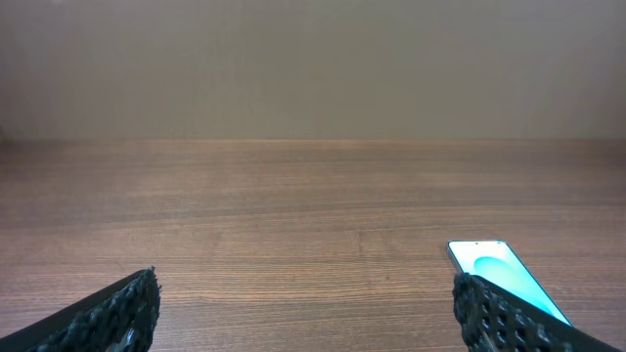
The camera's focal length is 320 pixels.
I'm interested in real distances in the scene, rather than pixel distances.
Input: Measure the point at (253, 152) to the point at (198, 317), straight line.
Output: 34.0cm
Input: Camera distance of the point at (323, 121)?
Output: 61.5cm
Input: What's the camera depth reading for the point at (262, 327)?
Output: 27.4cm
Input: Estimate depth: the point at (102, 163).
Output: 52.6cm
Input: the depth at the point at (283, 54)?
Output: 54.9cm
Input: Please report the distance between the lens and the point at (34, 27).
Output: 51.2cm
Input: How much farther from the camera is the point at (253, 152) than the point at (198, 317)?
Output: 29.4cm
